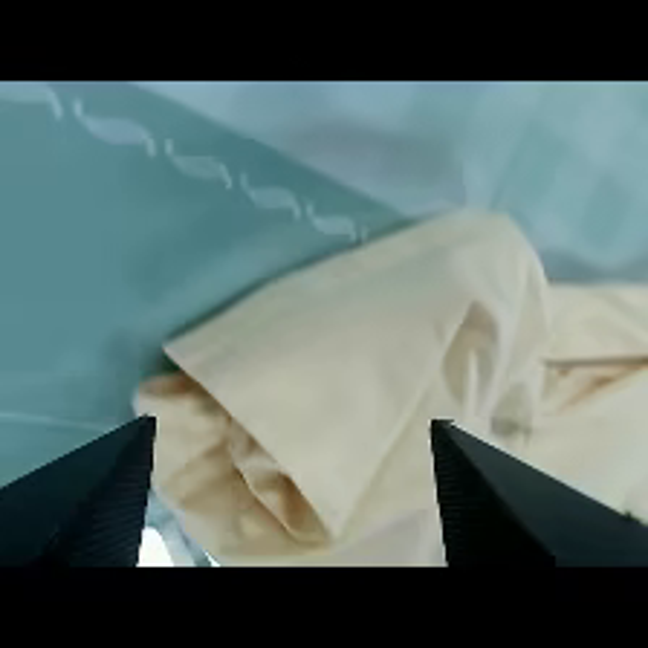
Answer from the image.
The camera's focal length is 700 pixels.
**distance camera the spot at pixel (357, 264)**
Approx. 315 mm

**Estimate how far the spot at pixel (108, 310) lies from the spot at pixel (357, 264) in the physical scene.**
Approx. 113 mm

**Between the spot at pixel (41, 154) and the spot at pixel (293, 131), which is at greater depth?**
The spot at pixel (293, 131)

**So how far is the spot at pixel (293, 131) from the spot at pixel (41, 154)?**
Approx. 104 mm

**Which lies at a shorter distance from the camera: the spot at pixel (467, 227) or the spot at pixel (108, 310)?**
The spot at pixel (108, 310)

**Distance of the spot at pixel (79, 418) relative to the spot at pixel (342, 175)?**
Approx. 152 mm

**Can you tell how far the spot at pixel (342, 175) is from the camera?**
Approx. 310 mm

